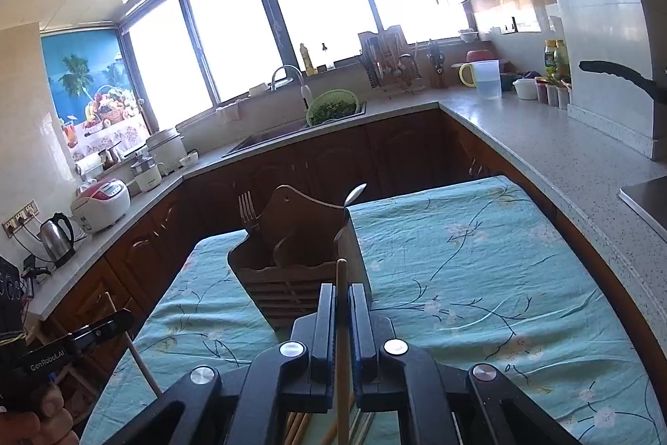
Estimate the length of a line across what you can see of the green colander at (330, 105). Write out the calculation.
Actual size ≈ 26.3 cm
Edge pixels: (307, 112), (358, 98)
Size in pixels = sqrt((358 - 307)^2 + (112 - 98)^2) = 53 px
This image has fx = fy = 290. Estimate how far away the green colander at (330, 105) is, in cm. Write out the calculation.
Distance = focal length * actual size / size in pixels = 290 * 26.3 / 53 = 143.9 cm
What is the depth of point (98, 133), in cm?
127.1
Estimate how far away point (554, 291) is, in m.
0.25
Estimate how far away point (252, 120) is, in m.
1.69
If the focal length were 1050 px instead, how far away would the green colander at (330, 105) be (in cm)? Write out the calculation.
Distance = focal length * actual size / size in pixels = 1050 * 26.3 / 53 = 521.0 cm
